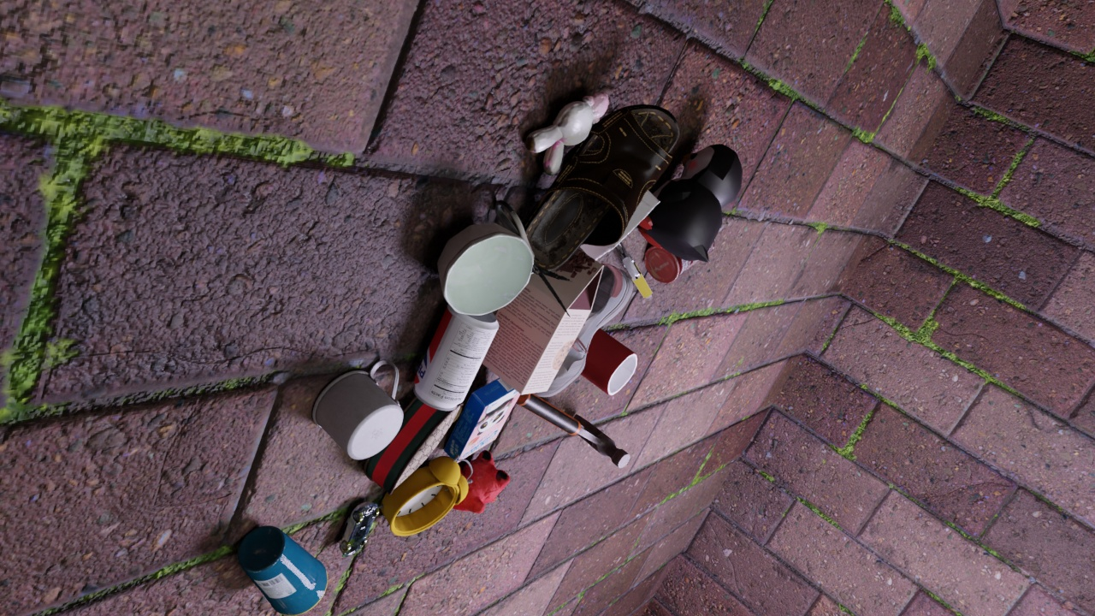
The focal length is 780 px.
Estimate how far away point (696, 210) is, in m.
1.175
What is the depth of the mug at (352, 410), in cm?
92.2
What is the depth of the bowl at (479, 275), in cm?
93.0
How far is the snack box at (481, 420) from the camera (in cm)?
117.2
